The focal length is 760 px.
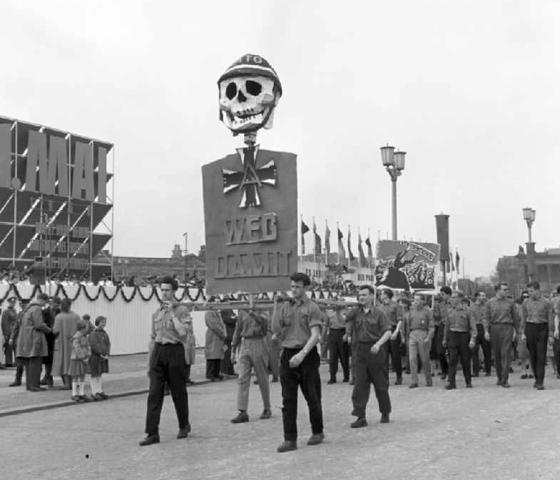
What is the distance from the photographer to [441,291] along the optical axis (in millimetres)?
17686

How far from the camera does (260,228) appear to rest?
9.55 m

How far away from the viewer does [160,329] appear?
30.1 feet

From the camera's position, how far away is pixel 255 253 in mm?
9609

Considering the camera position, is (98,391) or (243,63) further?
(98,391)

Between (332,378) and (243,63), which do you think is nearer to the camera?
(243,63)

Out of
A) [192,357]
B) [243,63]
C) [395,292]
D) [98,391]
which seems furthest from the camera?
[395,292]

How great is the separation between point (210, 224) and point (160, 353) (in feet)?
6.35

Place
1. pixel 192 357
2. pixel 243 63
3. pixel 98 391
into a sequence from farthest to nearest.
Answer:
pixel 192 357
pixel 98 391
pixel 243 63

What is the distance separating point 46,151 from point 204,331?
16.0m

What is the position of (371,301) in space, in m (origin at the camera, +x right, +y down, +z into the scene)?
(1.25, 0.84, 10.44)

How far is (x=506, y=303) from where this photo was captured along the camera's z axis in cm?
1430

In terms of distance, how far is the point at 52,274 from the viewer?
3057cm

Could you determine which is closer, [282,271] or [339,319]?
[282,271]

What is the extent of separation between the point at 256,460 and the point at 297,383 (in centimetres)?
118

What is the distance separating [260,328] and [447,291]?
717cm

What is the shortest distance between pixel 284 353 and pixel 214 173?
2789 millimetres

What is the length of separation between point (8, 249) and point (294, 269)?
33.8 meters

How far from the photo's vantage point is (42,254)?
3518cm

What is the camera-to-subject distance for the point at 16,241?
4002cm

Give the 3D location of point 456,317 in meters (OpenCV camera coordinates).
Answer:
(3.42, 1.50, 14.80)

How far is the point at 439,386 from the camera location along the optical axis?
14800 millimetres

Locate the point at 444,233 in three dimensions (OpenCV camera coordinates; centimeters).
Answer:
(467, -19, 2163)
